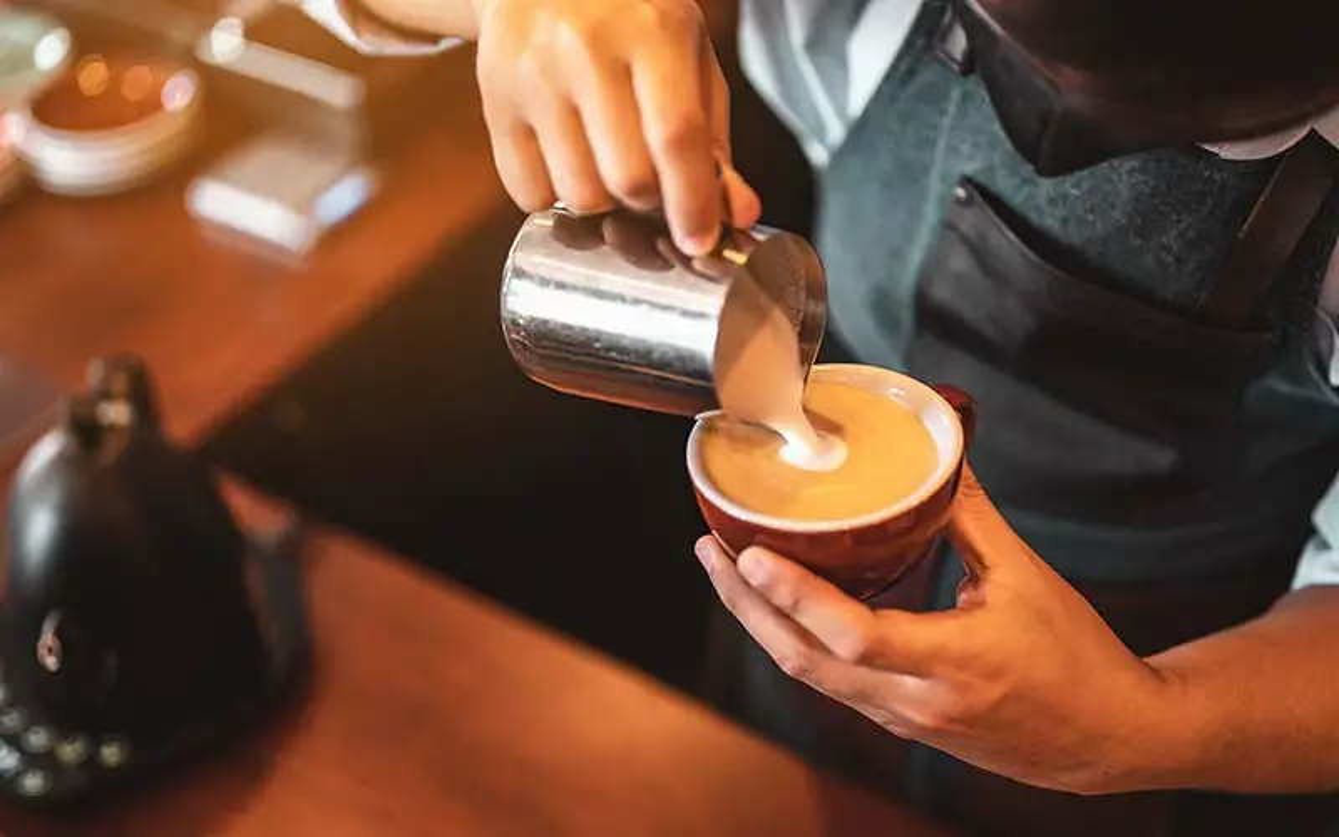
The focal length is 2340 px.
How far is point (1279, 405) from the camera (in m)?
1.03
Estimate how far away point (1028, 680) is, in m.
0.87
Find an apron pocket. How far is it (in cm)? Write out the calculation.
Pixel: (1077, 372)
Endpoints: (926, 268), (1227, 476)
Apparent size = √((1227 − 926)² + (476 − 268)²) = 366 px
Real size ≈ 16.4 cm
Depth = focal length × real size / apparent size = 2340 × 16.4 / 366 = 104.9 cm
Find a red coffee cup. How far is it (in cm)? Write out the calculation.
Pixel: (866, 534)
Endpoints: (732, 554), (973, 431)
Apparent size = √((973 − 732)² + (554 − 431)²) = 271 px
Real size ≈ 9.9 cm
Depth = focal length × real size / apparent size = 2340 × 9.9 / 271 = 85.5 cm
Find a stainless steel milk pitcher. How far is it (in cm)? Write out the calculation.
Pixel: (646, 307)
Endpoints: (502, 310), (824, 300)
Apparent size = √((824 − 502)² + (310 − 300)²) = 322 px
Real size ≈ 11.6 cm
Depth = focal length × real size / apparent size = 2340 × 11.6 / 322 = 84.3 cm
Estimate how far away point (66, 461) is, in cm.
105.0
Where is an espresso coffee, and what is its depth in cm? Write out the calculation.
Pixel: (837, 489)
Endpoints: (703, 471), (934, 447)
Apparent size = √((934 − 703)² + (471 − 447)²) = 232 px
Real size ≈ 8.9 cm
Depth = focal length × real size / apparent size = 2340 × 8.9 / 232 = 89.8 cm
